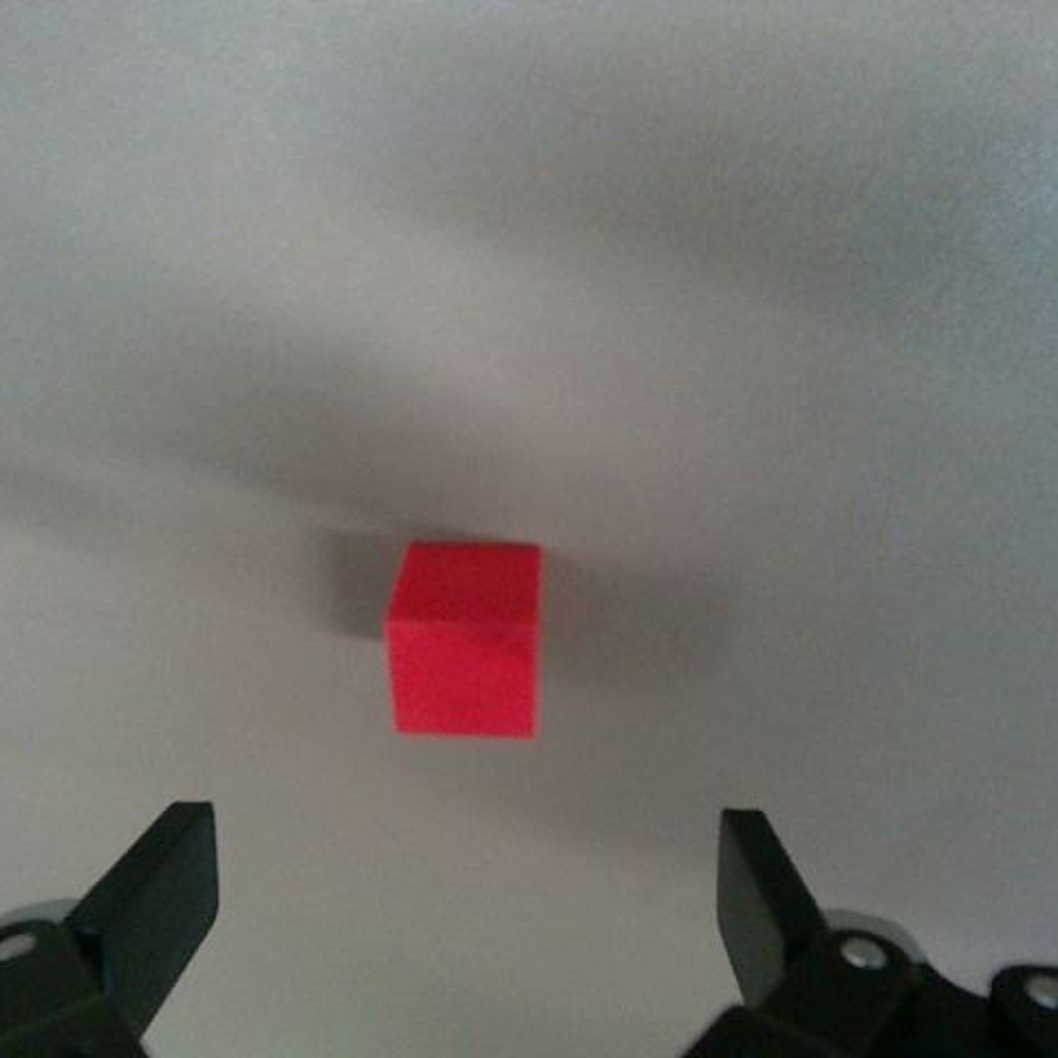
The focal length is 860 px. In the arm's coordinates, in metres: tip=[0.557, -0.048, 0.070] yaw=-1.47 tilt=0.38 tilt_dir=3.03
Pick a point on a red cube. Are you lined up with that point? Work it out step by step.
Red cube: pixel (463, 611)
Spot straight below the gripper: (488, 745)
Gap right in the image ~ -0.005 m
Gap up in the image ~ 0.034 m
Image right, in the arm's axes = (cos(yaw), sin(yaw)) = (cos(-1.47), sin(-1.47)) = (0.101, -0.995)
Image up, in the arm's axes = (-sin(yaw), cos(yaw)) = (0.995, 0.101)
Move = gap right * image right + gap up * image up = -0.005 * (0.101, -0.995) + 0.034 * (0.995, 0.101) = (0.033, 0.008) m
Goal = tip + move = (0.557, -0.048) + (0.033, 0.008) = (0.590, -0.040) m
Distance to move = sqrt(0.033**2 + 0.008**2) = 0.034 m
Lined up (within 0.02 m)? 0.034 >= 0.02, so no
